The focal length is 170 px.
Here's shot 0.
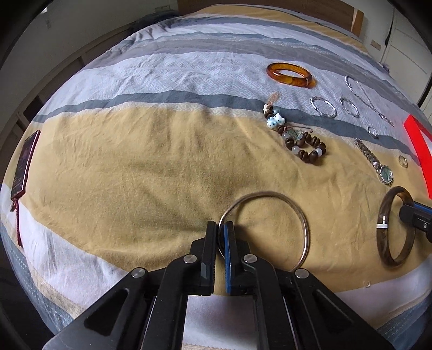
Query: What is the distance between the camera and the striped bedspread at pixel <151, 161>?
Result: The camera is 13.3 centimeters from the striped bedspread at pixel <151, 161>.
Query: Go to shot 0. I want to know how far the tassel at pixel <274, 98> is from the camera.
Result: Maybe 17.3 centimeters.
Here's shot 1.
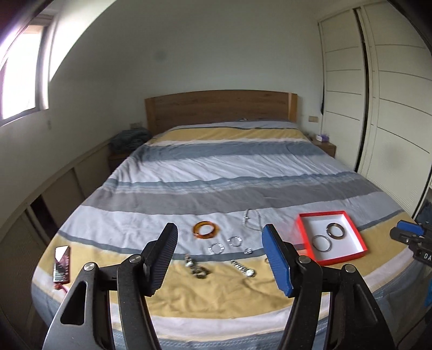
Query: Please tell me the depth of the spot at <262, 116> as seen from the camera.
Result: It's roughly 184.9 centimeters from the lens.
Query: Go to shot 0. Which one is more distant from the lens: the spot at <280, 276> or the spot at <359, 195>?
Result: My answer is the spot at <359, 195>.
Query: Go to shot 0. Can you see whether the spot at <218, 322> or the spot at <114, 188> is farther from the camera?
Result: The spot at <114, 188> lies farther out.
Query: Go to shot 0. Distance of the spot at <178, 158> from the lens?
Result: Maybe 13.5 centimeters.
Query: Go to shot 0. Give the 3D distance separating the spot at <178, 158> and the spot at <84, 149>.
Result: They're about 12.0 centimeters apart.
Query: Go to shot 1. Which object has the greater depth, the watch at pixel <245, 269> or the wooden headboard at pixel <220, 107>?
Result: The more distant is the wooden headboard.
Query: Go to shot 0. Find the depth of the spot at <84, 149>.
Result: 14.1 centimeters, roughly.
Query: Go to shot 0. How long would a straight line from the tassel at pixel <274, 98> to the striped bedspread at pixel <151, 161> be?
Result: My estimate is 15.4 centimeters.
